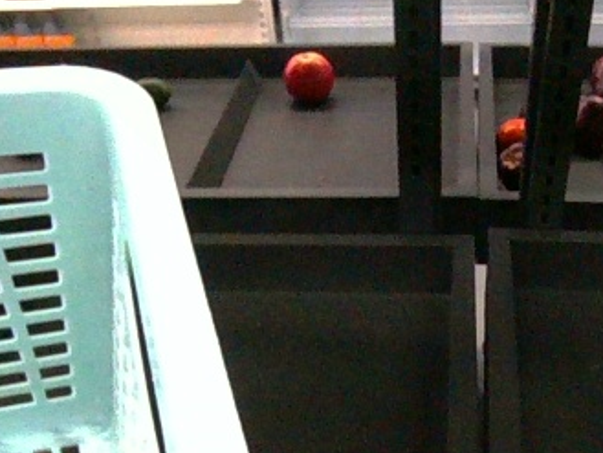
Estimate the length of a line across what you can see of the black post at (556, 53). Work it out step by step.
Real size: about 5.1 cm
Edges: (532, 51), (581, 56)
Apparent size = sqrt((581 - 532)^2 + (56 - 51)^2) = 49 px
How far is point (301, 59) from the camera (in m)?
1.352
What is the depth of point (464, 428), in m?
0.638
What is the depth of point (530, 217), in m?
0.857
